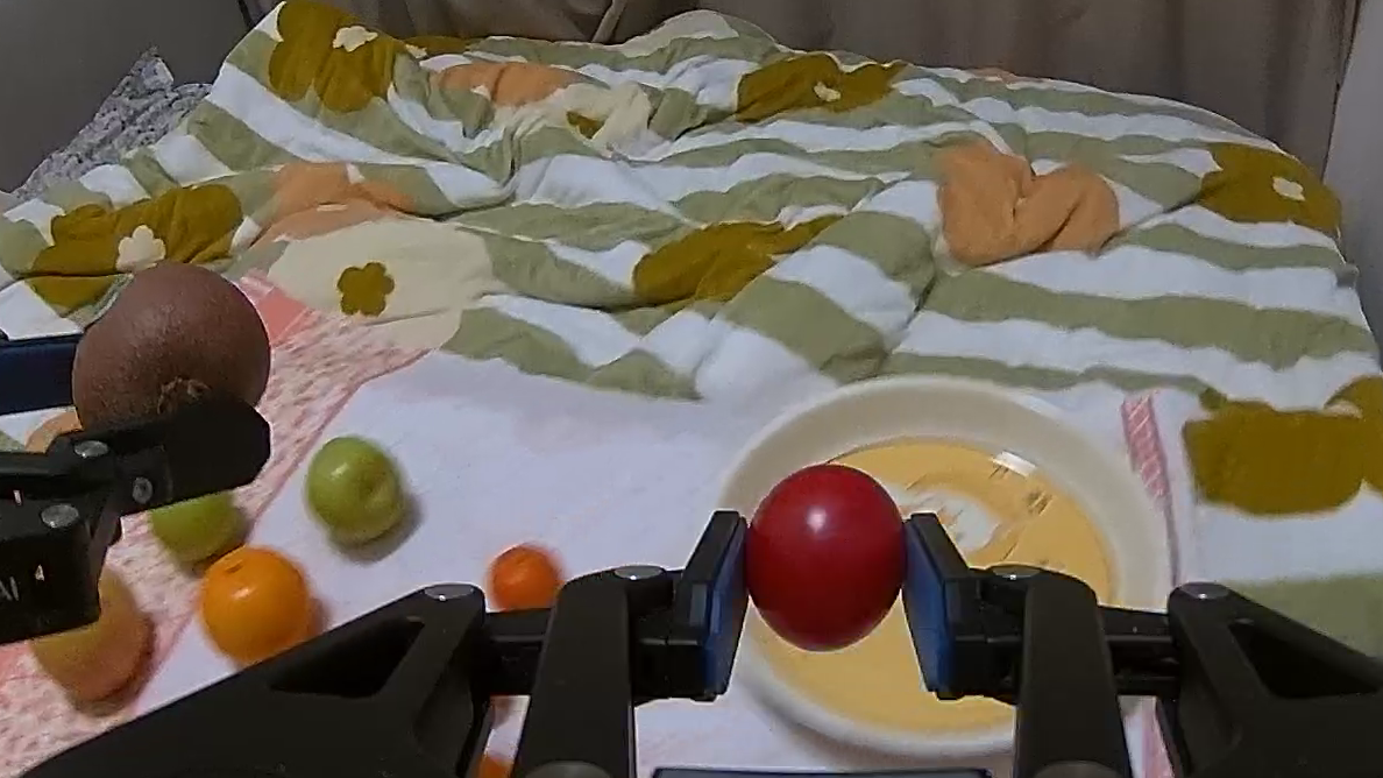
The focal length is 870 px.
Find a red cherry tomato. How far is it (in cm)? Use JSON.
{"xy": [822, 534], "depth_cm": 13.0}
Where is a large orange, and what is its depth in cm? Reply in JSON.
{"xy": [254, 596], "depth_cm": 30.8}
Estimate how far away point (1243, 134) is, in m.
1.18
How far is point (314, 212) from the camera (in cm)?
94.5
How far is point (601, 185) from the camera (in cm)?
98.7
